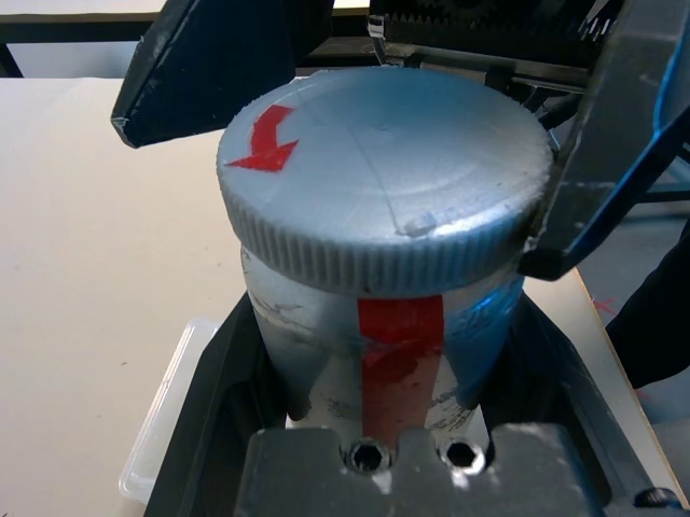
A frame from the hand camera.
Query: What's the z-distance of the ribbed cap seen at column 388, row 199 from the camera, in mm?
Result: 64mm.
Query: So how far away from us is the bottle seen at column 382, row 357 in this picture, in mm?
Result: 74mm.
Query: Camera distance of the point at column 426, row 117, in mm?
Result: 79mm.
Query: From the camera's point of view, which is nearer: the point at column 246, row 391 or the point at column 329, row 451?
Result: The point at column 329, row 451.
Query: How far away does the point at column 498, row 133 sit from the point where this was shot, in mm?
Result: 75mm.
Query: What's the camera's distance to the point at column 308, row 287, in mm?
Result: 67mm.
